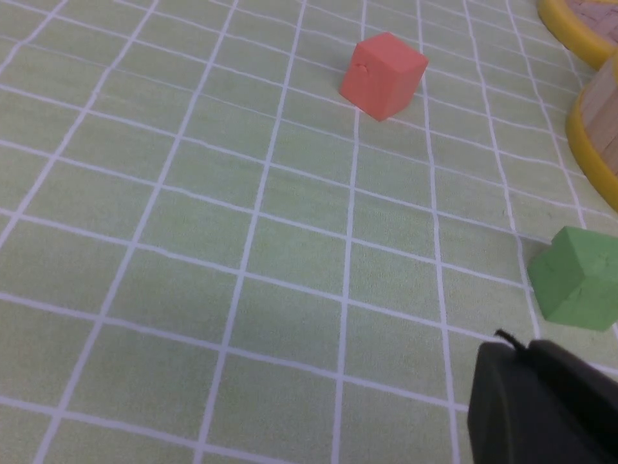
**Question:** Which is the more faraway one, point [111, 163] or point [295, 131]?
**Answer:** point [295, 131]

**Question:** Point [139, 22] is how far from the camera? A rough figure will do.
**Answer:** 365 millimeters

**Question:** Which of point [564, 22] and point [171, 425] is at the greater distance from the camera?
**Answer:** point [564, 22]

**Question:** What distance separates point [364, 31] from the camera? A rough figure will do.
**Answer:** 448 millimeters

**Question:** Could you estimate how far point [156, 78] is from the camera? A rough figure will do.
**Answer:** 329 millimeters

